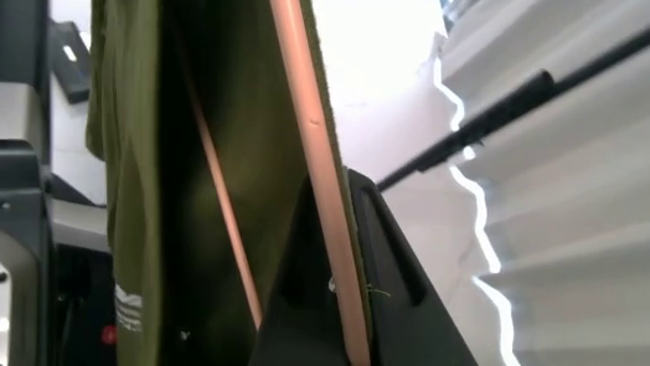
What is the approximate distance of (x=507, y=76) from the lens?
1.459 metres

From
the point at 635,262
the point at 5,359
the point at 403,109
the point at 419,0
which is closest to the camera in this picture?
the point at 5,359

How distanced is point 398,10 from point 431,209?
2.879 ft

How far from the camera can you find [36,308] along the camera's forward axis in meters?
0.279

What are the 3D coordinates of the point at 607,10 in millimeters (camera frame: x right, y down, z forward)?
(790, -483, 1166)

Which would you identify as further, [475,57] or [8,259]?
[475,57]

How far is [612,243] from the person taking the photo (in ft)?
3.594

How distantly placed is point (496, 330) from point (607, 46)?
0.912 m

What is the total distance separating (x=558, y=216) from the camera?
1247 millimetres

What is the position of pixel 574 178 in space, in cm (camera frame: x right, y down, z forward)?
(73.6, -1.4, 121.5)

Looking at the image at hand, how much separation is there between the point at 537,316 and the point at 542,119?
62.0 centimetres

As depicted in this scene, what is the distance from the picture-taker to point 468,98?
5.333ft

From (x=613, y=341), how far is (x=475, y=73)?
0.985 metres

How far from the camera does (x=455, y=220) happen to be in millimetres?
1451

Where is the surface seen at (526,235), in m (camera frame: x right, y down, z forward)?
(0.660, 0.171, 1.342)

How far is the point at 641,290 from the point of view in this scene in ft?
3.376

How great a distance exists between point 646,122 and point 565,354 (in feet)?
2.207

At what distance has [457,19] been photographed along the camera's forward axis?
5.585 feet

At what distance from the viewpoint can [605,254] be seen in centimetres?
109.9

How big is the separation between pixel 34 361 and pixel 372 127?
49.61 inches

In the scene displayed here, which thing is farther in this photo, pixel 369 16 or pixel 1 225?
pixel 369 16

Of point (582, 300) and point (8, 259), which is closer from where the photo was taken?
point (8, 259)

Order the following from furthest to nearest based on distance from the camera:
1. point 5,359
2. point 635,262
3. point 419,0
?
1. point 419,0
2. point 635,262
3. point 5,359
